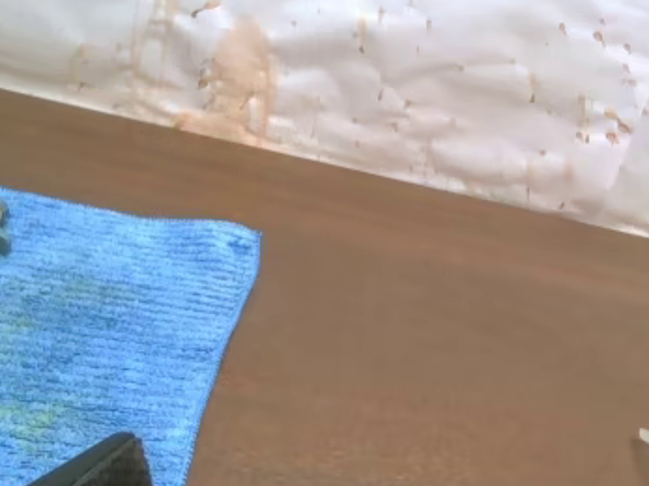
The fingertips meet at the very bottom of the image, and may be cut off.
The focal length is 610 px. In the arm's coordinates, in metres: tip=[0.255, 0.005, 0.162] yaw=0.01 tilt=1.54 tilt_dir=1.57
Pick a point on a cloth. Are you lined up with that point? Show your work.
Cloth: pixel (92, 374)
Going straight down, the gripper lands: below the picture
Error right in the picture ≈ -0.126 m
Error up in the picture ≈ 0.161 m
Picture right, in the arm's axes = (cos(yaw), sin(yaw)) = (cos(0.01), sin(0.01)) = (1.000, 0.010)
Picture up, in the arm's axes = (-sin(yaw), cos(yaw)) = (-0.010, 1.000)
Move = error right * picture right + error up * picture up = -0.126 * (1.000, 0.010) + 0.161 * (-0.010, 1.000) = (-0.128, 0.160) m
New position = tip + move = (0.255, 0.005) + (-0.128, 0.160) = (0.127, 0.165) m
Distance to move = sqrt((-0.128)^2 + 0.160^2) = 0.205 m
Lined up (within 0.02 m)? 0.205 >= 0.02, so no
